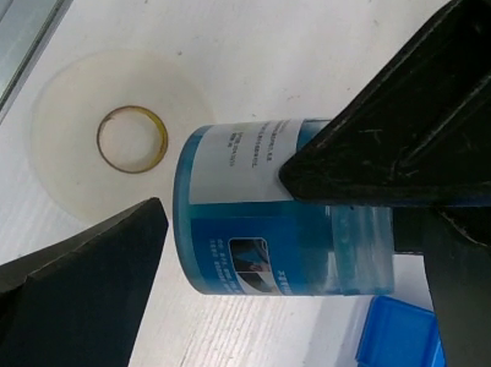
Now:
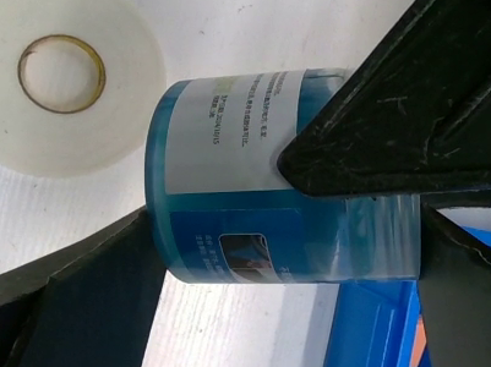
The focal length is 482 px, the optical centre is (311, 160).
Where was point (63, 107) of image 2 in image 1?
[127, 167]
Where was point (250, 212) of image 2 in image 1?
moved
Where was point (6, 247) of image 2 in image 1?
hidden
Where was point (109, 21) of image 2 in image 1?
[177, 98]
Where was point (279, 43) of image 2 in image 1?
hidden
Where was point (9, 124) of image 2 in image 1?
[81, 177]
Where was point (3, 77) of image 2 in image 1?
[83, 137]
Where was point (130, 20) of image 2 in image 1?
[195, 99]
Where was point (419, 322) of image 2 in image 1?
on the gripper
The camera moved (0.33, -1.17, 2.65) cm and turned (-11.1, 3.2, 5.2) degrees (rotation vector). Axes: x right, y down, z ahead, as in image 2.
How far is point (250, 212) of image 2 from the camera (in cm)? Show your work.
In image 1: it moved, so can't triangulate
Estimated depth ≈ 12.3 cm
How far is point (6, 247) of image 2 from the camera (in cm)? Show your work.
In image 1: hidden, so can't triangulate
Estimated depth ≈ 24.8 cm
